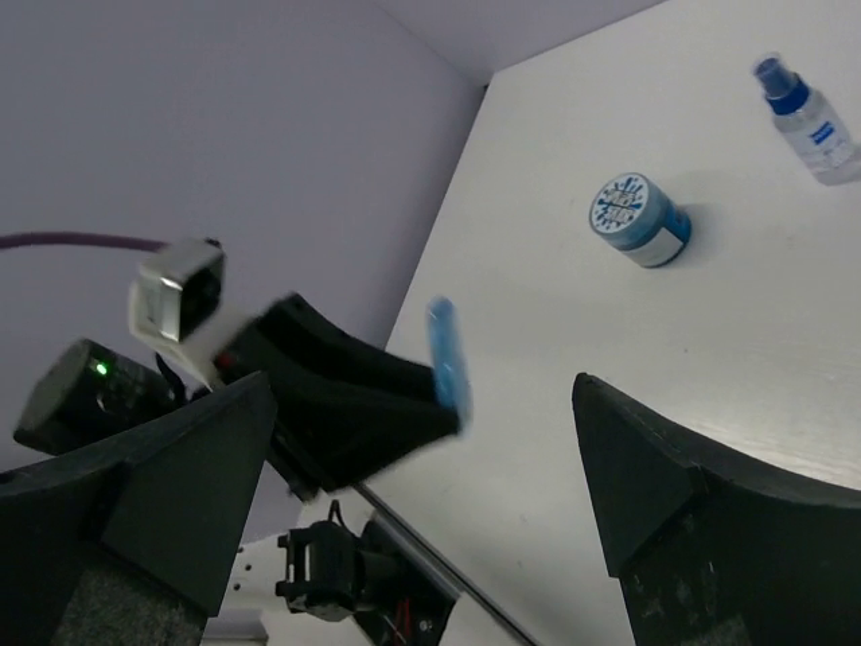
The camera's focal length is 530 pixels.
The side offset from the fingertips to the blue-capped bottle works out to 25.0 centimetres to the right.
The depth of the blue-capped bottle is 34.9 centimetres.
